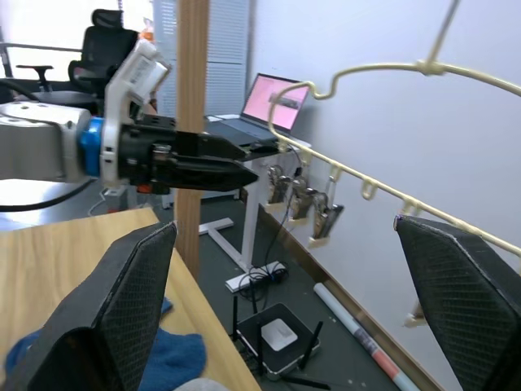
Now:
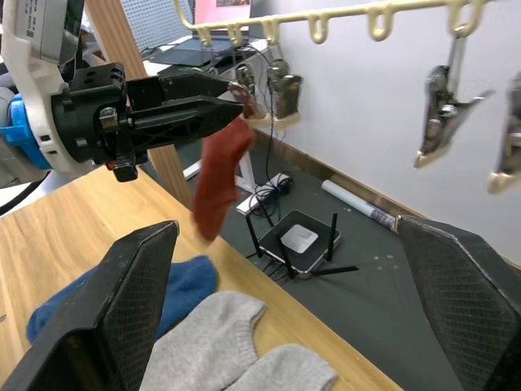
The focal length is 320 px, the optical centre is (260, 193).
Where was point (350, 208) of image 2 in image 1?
[336, 319]
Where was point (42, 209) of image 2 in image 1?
[60, 234]
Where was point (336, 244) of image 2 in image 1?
[313, 353]
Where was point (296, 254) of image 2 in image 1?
[271, 350]
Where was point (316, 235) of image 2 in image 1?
[295, 337]
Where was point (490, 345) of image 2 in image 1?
on the gripper
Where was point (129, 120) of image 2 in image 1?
moved
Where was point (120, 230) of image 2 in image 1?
hidden
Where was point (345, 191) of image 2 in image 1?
[335, 299]
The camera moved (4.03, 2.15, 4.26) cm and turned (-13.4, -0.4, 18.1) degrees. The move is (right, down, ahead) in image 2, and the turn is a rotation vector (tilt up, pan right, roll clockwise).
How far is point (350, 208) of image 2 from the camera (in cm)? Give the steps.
Same point in image 1: (336, 319)
Lens distortion: small
With the camera's turn undone = (336, 319) rotated by (13.4, 0.4, -18.1) degrees = (357, 212)
Disparity in x = 357 − 350 = 7 px, too small to triangulate
Depth ≈ 128.5 cm
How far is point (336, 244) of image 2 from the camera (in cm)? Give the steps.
Same point in image 1: (313, 353)
Lens distortion: small
With the camera's turn undone = (313, 353) rotated by (13.4, 0.4, -18.1) degrees = (344, 247)
Disparity in x = 344 − 336 = 8 px, too small to triangulate
Depth ≈ 115.5 cm
